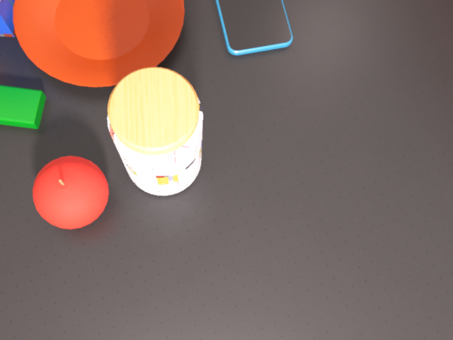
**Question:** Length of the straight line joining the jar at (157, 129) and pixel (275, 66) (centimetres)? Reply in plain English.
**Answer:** The real-world distance between the jar at (157, 129) and pixel (275, 66) is approximately 22.3 cm.

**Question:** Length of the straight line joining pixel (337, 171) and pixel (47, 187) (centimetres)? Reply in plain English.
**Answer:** The real-world distance between pixel (337, 171) and pixel (47, 187) is approximately 28.9 cm.

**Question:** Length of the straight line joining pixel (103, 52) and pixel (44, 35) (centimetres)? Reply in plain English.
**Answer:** The real-world distance between pixel (103, 52) and pixel (44, 35) is approximately 6.5 cm.

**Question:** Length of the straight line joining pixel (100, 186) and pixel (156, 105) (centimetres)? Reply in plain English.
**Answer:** The real-world distance between pixel (100, 186) and pixel (156, 105) is approximately 11.5 cm.

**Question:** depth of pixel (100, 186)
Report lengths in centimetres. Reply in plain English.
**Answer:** Pixel (100, 186) is at a depth of 47.3 cm.

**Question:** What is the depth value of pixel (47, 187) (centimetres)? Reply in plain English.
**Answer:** Relative to the camera, pixel (47, 187) sits at a depth of 45.7 cm.

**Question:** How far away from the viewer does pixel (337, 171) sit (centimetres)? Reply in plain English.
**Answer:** From the look of it, pixel (337, 171) is 54.1 cm from the camera.

